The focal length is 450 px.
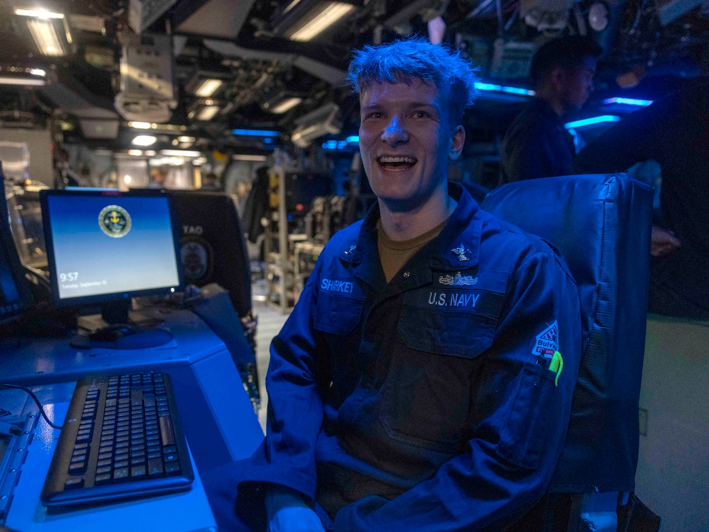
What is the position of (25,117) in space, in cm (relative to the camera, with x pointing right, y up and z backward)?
(-513, 231, -684)

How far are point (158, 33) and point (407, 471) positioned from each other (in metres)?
4.59

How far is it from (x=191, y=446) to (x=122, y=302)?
26.9 inches

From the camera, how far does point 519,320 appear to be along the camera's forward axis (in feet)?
3.04

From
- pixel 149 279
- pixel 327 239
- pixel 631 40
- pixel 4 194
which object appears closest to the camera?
pixel 4 194

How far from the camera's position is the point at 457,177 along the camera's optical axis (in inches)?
178

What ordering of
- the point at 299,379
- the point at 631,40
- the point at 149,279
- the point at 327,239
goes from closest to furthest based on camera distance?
the point at 299,379, the point at 149,279, the point at 631,40, the point at 327,239

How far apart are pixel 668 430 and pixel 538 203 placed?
3.57 feet

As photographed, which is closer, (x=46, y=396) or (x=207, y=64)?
(x=46, y=396)

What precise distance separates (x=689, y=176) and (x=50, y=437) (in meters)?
1.93

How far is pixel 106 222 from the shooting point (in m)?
1.61

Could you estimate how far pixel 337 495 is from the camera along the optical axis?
40.1 inches

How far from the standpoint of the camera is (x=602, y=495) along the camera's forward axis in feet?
3.09

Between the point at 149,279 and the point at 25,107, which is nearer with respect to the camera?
the point at 149,279

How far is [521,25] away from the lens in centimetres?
409

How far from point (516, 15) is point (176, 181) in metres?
10.6

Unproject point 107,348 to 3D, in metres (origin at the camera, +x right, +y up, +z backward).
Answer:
(-0.79, -0.26, -1.42)

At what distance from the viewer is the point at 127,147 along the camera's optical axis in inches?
432

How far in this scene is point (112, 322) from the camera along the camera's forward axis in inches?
65.8

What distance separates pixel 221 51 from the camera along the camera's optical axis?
190 inches

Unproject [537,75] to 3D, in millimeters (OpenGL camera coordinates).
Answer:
(918, 962, -2303)

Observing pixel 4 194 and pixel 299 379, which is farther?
pixel 4 194

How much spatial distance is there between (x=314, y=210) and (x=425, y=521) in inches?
234
